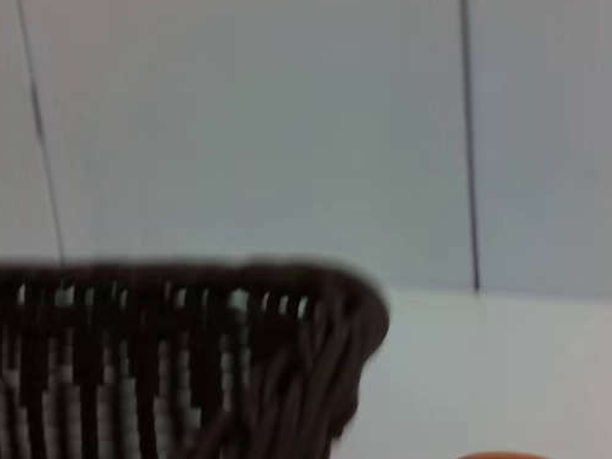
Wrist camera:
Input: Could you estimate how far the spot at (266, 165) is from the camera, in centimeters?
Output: 55.8
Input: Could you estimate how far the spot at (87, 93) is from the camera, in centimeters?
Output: 60.3
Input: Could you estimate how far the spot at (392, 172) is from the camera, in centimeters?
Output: 51.8
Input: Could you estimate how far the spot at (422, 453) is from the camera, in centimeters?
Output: 40.2
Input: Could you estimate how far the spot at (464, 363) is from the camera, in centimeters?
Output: 46.7
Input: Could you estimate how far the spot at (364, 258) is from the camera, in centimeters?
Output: 55.3
